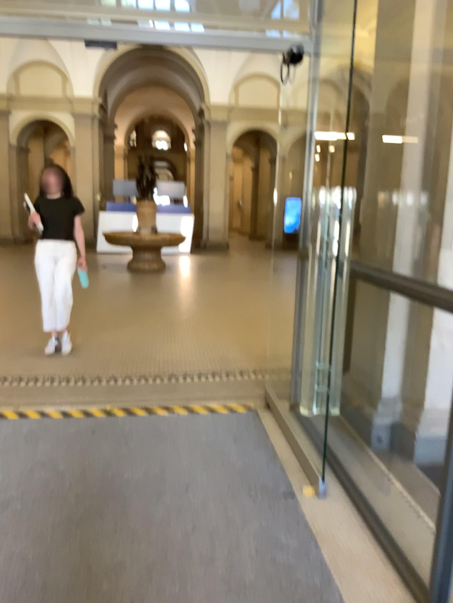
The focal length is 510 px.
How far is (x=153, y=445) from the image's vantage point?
3090mm

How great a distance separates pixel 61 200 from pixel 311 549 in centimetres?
365

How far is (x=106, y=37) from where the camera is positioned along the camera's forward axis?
312cm

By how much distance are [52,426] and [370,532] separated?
2095mm

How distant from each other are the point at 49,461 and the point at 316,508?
58.9 inches

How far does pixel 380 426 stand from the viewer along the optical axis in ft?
10.3

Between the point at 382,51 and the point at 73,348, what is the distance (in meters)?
3.63

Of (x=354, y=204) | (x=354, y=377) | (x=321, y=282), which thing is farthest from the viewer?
(x=354, y=377)

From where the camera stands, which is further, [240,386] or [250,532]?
[240,386]

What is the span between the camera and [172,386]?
4.13m

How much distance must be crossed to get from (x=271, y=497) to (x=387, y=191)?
6.24 feet

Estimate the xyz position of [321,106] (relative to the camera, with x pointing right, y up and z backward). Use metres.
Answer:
(0.62, 1.29, -3.39)

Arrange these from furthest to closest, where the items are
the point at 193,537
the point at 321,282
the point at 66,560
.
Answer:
1. the point at 321,282
2. the point at 193,537
3. the point at 66,560

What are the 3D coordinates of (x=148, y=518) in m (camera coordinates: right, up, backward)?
(-0.37, -1.02, -2.36)

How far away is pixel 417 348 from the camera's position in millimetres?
3035

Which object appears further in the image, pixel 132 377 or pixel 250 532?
pixel 132 377

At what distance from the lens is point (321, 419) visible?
121 inches

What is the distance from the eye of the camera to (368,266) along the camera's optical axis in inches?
97.0

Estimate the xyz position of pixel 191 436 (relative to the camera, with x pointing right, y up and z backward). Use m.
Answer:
(-0.23, -0.87, -3.23)

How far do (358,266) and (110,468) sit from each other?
5.63 ft

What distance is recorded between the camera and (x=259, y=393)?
13.1ft

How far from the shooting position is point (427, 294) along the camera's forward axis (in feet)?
6.09
